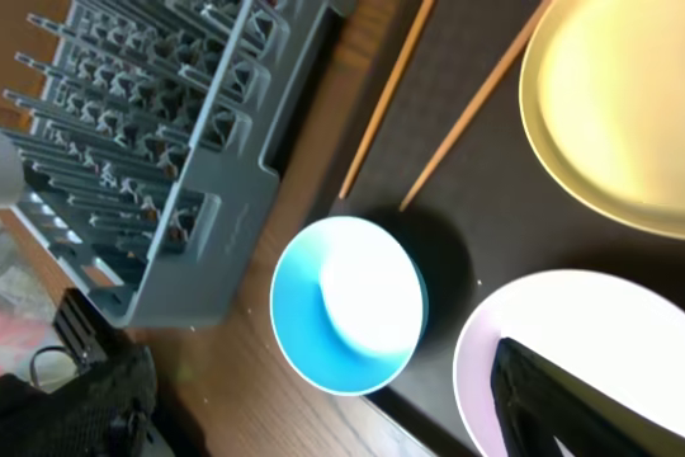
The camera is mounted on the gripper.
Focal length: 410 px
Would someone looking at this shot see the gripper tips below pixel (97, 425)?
No.
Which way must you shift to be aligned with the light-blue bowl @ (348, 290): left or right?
Right.
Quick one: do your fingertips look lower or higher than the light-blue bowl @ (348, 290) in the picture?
Lower.
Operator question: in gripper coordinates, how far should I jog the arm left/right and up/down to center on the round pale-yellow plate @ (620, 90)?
18.0 centimeters right, 4.4 centimeters up.
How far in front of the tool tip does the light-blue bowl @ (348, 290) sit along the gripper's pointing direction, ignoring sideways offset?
20.3 centimeters.
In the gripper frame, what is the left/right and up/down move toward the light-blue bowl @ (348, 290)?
2.5 centimeters right, 10.9 centimeters down.
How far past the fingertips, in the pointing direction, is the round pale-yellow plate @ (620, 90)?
18.2 centimeters.
